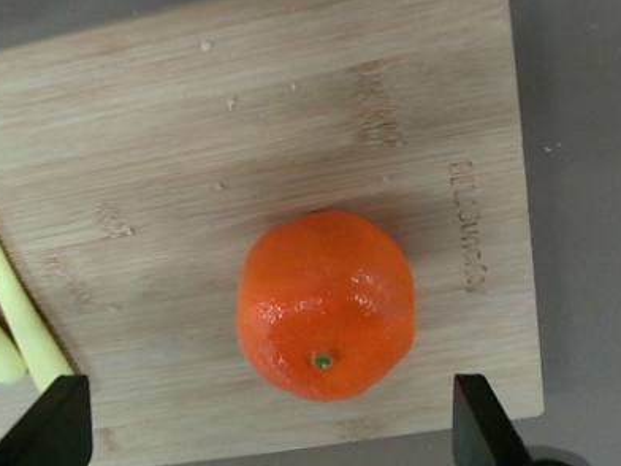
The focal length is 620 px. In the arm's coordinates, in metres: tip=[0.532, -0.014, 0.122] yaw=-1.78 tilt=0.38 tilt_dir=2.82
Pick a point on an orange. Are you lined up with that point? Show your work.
Orange: at (327, 303)
Going straight down, the gripper lands at: (297, 188)
Offset right in the picture ≈ 0.013 m
Offset up in the picture ≈ -0.017 m
Picture right, in the arm's axes = (cos(yaw), sin(yaw)) = (cos(-1.78), sin(-1.78)) = (-0.208, -0.978)
Picture up, in the arm's axes = (-sin(yaw), cos(yaw)) = (0.978, -0.208)
Move = offset right * picture right + offset up * picture up = 0.013 * (-0.208, -0.978) + (-0.017) * (0.978, -0.208) = (-0.019, -0.009) m
New position = tip + move = (0.532, -0.014) + (-0.019, -0.009) = (0.513, -0.023) m
Length of the move = sqrt((-0.019)^2 + (-0.009)^2) = 0.021 m
Lined up (within 0.02 m)? 0.021 >= 0.02, so no
